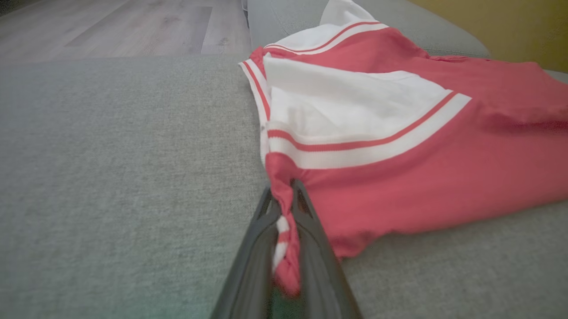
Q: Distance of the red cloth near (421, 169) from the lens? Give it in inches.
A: 4.5 inches
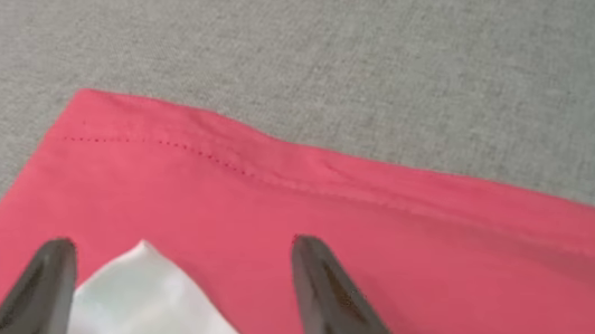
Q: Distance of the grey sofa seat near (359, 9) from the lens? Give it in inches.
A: 8.0 inches
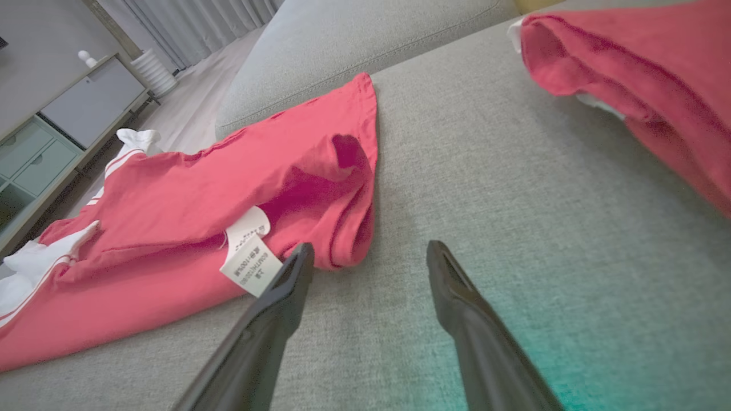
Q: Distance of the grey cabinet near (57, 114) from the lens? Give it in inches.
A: 66.5 inches
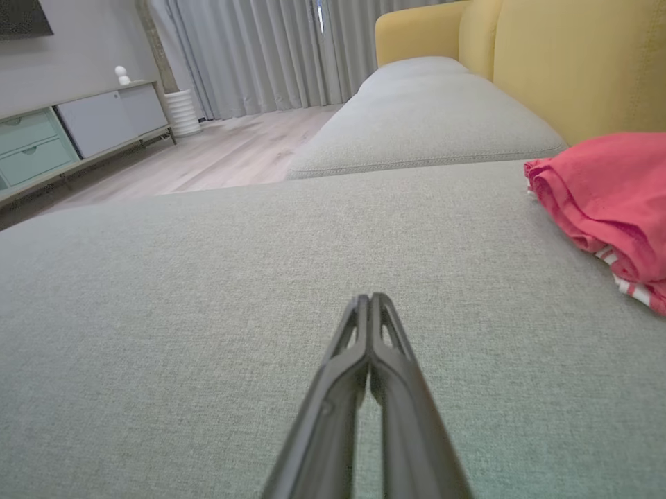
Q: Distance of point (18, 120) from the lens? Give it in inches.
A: 74.1 inches
